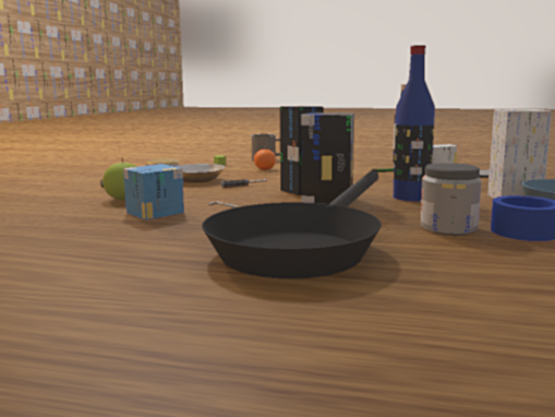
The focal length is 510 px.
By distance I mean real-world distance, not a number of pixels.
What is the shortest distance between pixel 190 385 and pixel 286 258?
0.219 m

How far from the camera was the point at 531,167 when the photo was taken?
982mm

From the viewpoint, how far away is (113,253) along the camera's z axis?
71.4cm

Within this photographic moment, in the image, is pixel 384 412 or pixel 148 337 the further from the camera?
pixel 148 337

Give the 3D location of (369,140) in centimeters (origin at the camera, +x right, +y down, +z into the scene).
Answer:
(39.0, -29.1, 216.8)

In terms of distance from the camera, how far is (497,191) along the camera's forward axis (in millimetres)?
1009

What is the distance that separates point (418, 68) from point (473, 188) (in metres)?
0.322

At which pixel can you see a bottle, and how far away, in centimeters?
(413, 131), 97.8 centimeters

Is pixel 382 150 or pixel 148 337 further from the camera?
pixel 382 150

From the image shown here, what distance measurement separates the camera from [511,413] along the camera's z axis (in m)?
0.358

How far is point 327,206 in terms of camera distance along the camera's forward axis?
2.597 ft

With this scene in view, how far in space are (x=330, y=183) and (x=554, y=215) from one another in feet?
1.294

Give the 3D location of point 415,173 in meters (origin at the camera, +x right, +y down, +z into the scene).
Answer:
(0.271, -0.070, 0.996)

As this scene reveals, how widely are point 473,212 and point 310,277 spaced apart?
31.0 cm

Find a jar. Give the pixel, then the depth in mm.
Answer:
[450,199], 758 mm

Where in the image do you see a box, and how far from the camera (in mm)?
[326,156], 975 mm

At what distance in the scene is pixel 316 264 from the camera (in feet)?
1.971

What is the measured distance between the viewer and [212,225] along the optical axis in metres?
0.716

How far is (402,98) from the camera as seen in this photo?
987 millimetres
